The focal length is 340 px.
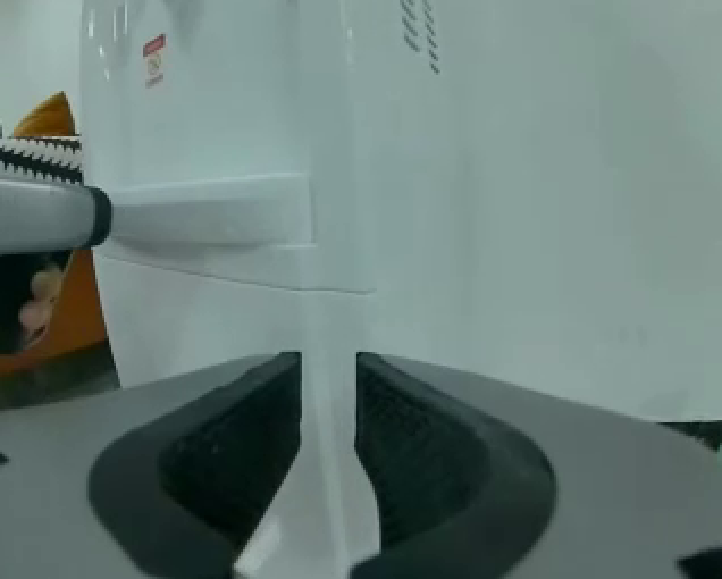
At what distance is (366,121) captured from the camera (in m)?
0.14

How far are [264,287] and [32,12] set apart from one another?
256.0cm

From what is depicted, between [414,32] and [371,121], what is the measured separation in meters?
0.15

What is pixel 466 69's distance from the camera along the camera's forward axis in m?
0.33

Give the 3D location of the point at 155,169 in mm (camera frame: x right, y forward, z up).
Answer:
(-173, 244, 93)

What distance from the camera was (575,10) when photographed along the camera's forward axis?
0.27 m

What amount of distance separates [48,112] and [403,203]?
82.9cm

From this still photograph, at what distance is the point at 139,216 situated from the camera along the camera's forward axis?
0.19m

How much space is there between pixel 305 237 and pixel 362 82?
0.08m

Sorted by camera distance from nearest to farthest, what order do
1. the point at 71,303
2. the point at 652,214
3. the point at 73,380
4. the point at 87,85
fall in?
the point at 87,85 → the point at 652,214 → the point at 71,303 → the point at 73,380

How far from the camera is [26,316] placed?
125 millimetres

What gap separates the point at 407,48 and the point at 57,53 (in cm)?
173.6

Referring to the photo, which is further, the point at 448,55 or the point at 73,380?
the point at 73,380

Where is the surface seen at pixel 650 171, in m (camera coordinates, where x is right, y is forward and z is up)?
(0.307, 0.289, 0.102)

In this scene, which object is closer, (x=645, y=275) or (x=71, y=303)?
(x=645, y=275)

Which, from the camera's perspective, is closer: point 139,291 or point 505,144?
point 139,291

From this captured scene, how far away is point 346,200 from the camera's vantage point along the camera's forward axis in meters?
0.15

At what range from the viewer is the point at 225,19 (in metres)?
0.17

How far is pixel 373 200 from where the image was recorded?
0.516ft

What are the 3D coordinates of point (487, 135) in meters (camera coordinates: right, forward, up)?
(0.146, 0.347, 0.166)

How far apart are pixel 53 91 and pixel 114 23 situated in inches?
57.69

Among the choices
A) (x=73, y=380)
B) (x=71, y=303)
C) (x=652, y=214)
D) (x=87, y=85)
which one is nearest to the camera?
(x=87, y=85)

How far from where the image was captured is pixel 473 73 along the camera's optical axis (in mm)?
329
